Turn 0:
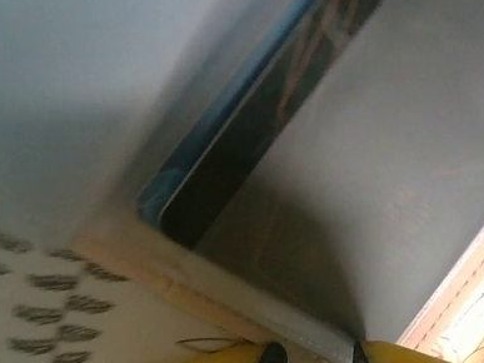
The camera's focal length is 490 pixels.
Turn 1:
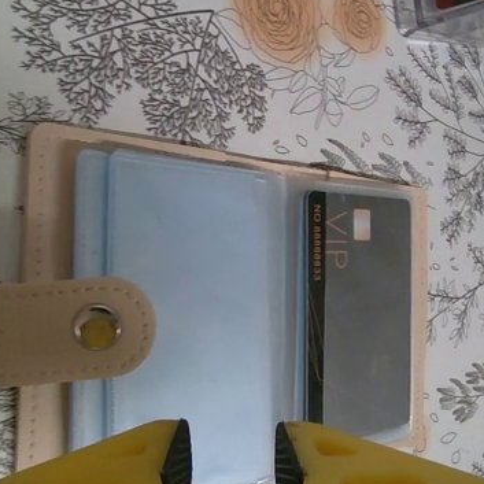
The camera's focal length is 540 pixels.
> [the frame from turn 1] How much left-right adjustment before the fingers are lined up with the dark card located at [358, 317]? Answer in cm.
right: 4.4 cm
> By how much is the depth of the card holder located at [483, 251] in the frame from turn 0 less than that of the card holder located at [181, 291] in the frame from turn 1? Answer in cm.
3.5 cm
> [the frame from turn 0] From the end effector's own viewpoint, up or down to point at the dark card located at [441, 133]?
up
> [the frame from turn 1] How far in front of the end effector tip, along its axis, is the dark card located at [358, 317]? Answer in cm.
8.9 cm
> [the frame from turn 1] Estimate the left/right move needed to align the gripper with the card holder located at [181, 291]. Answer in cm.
left: 1.4 cm
